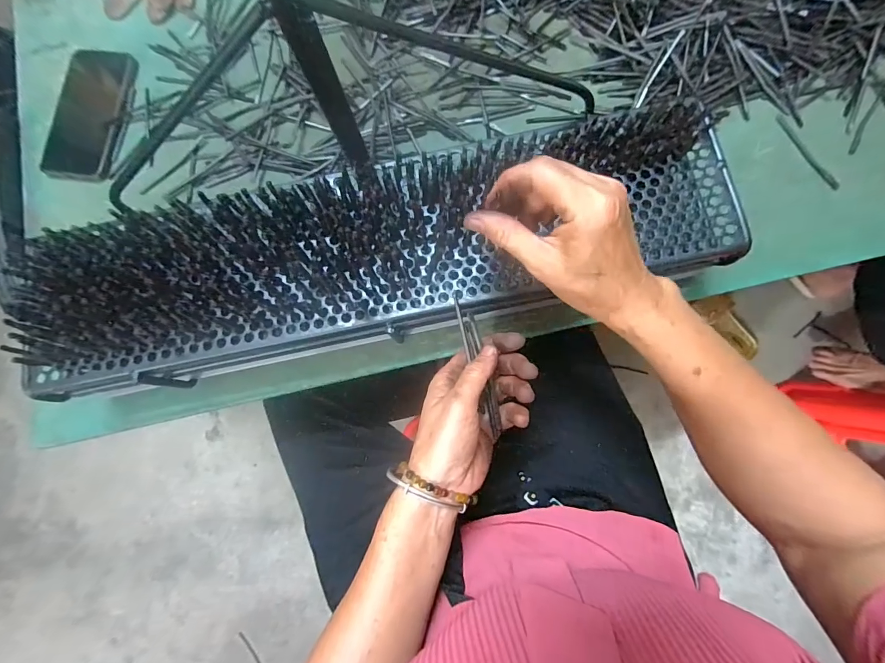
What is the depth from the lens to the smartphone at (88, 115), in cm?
45.7
